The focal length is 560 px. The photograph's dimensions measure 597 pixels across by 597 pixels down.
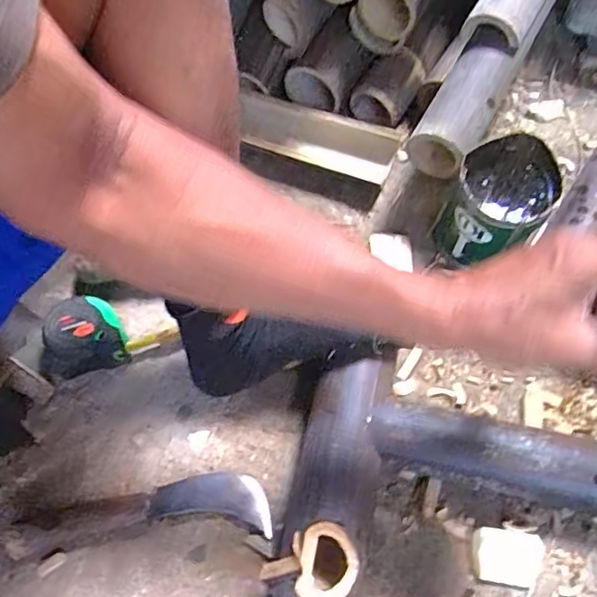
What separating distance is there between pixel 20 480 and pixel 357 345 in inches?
14.12

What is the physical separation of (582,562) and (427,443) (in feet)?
0.585

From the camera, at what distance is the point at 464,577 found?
19.23 inches

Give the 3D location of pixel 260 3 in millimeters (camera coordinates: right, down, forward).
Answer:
(-42, -329, 658)

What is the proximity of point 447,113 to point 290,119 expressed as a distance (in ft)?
0.637

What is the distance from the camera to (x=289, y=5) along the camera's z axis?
0.645 meters

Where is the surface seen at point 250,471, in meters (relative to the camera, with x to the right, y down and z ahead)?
(-0.047, 0.175, 0.550)

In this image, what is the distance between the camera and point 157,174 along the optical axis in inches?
12.07

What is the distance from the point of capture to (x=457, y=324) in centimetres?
33.2

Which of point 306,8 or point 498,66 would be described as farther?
point 306,8

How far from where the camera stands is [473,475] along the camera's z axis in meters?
0.484

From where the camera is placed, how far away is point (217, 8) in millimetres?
352

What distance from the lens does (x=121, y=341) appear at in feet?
1.868

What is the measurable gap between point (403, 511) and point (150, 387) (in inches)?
11.28

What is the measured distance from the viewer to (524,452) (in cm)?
47.1

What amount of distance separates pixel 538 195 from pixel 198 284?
0.378 meters

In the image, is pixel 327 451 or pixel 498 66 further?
pixel 498 66

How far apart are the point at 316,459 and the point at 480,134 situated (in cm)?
35.7

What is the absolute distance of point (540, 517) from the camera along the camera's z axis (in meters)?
0.498

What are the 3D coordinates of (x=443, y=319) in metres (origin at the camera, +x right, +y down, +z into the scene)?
(0.086, 0.014, 0.331)

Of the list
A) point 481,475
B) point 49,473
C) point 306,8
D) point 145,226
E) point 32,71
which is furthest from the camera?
point 306,8

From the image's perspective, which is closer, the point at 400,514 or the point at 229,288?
the point at 229,288

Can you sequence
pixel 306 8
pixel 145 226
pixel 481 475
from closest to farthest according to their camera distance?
pixel 145 226, pixel 481 475, pixel 306 8
